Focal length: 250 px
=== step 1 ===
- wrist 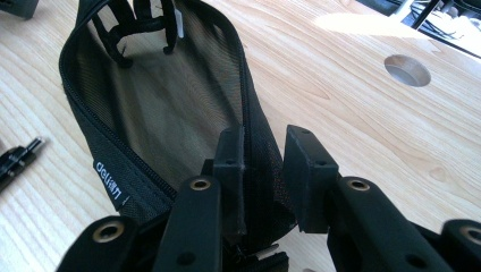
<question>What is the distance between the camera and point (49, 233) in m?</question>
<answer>0.143 m</answer>
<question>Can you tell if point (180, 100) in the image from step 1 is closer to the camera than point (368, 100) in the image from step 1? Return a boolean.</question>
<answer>true</answer>
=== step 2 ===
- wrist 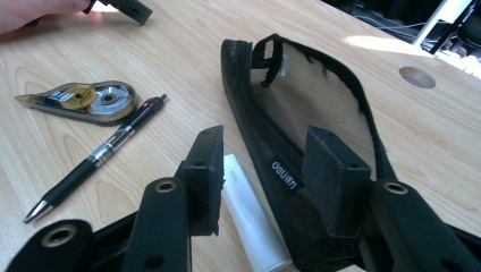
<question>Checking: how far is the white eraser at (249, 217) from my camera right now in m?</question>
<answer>0.166 m</answer>
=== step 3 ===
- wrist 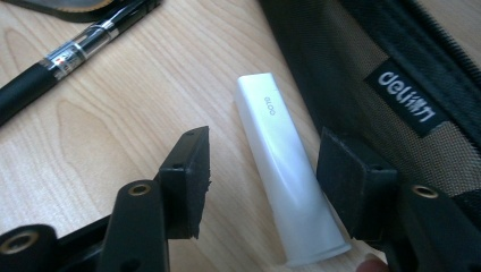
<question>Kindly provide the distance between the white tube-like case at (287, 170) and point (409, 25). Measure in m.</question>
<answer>0.065 m</answer>
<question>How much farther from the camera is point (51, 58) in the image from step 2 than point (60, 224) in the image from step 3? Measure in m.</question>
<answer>0.175 m</answer>
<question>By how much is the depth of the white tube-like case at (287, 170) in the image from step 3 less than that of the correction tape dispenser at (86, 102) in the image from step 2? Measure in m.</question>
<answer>0.117 m</answer>
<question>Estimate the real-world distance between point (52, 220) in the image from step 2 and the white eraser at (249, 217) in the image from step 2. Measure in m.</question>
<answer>0.138 m</answer>
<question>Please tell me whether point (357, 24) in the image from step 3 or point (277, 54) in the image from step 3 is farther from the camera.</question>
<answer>point (277, 54) in the image from step 3</answer>
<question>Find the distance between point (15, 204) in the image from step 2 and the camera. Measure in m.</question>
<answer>0.174 m</answer>
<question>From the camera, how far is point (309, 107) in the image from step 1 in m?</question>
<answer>0.217 m</answer>
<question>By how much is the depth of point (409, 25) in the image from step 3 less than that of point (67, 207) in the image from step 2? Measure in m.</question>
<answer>0.107 m</answer>
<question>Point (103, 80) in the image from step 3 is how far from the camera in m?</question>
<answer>0.134 m</answer>
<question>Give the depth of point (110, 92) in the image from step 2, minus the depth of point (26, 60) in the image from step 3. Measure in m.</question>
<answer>0.102 m</answer>
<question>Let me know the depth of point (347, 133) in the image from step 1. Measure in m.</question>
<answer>0.206 m</answer>
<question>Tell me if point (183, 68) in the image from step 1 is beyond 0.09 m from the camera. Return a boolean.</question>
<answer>true</answer>
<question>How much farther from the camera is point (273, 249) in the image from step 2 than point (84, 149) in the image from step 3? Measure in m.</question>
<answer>0.036 m</answer>
